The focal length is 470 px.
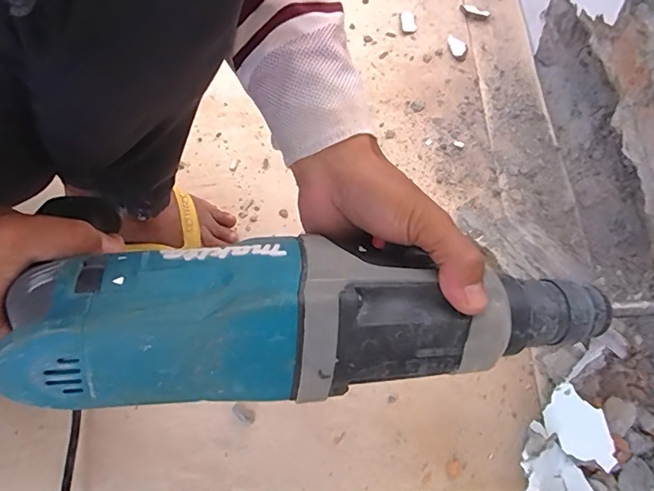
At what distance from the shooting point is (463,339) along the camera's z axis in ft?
0.810

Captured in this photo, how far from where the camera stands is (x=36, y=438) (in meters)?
0.448

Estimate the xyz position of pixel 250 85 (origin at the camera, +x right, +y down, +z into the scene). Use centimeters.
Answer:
(-4.9, -10.3, 30.2)

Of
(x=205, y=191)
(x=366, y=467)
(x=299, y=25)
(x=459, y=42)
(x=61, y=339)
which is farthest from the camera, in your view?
(x=459, y=42)

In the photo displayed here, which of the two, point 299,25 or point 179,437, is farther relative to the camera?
point 179,437

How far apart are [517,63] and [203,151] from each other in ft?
1.445

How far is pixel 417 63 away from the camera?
0.652 meters

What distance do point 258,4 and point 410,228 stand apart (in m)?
0.165

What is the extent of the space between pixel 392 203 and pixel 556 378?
0.988ft

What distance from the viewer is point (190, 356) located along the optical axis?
0.212 metres

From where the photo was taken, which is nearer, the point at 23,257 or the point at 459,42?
the point at 23,257

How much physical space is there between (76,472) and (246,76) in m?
0.382

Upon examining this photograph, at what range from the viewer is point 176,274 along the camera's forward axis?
230 millimetres

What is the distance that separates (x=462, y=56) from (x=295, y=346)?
0.560 metres

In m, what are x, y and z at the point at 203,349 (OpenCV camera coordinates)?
(-0.056, 0.047, 0.212)

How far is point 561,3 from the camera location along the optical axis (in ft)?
1.947

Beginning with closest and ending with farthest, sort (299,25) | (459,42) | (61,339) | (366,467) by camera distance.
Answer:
(61,339) → (299,25) → (366,467) → (459,42)

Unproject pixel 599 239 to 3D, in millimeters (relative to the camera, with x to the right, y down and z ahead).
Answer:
(300, -7, 517)

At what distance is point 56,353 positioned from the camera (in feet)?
0.649

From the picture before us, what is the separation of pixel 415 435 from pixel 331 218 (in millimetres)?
258

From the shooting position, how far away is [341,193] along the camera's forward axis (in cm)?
27.0

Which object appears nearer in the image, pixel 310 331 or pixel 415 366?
pixel 310 331

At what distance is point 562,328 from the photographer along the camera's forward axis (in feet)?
0.919
